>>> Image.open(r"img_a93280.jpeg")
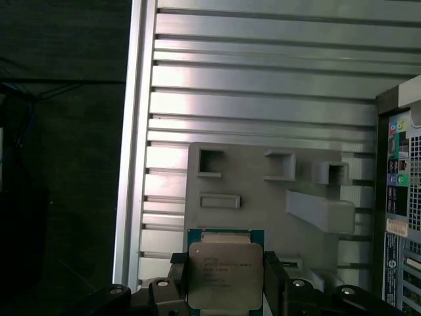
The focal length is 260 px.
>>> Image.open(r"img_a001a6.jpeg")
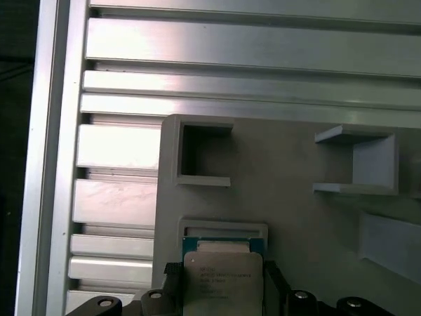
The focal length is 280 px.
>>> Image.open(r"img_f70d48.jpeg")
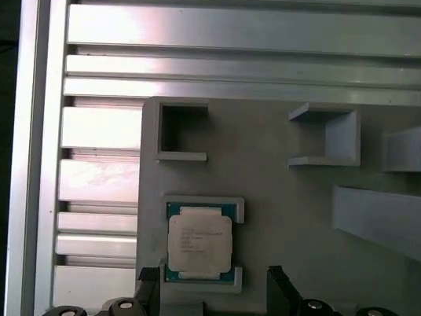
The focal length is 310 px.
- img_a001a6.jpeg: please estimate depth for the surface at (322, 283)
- 18.9 cm from the camera.
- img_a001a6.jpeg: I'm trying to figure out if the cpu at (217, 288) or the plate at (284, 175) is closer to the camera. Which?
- That would be the cpu.
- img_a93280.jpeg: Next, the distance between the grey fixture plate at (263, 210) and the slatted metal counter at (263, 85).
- About 17.9 cm, straight-line.
